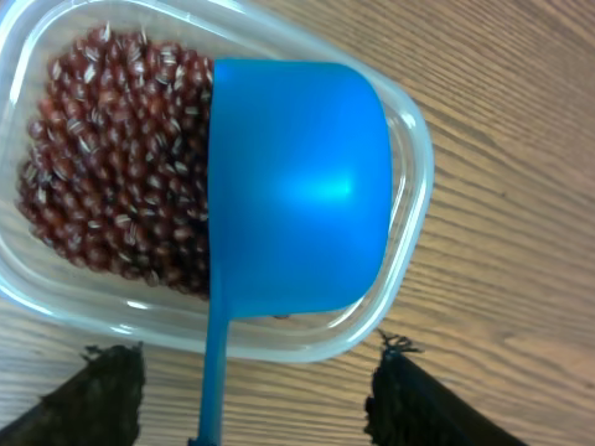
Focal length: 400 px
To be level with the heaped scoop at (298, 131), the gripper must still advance 0.031 m.
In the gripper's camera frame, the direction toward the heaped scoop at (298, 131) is up.
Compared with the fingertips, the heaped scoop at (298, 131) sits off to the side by 0.009 m right.
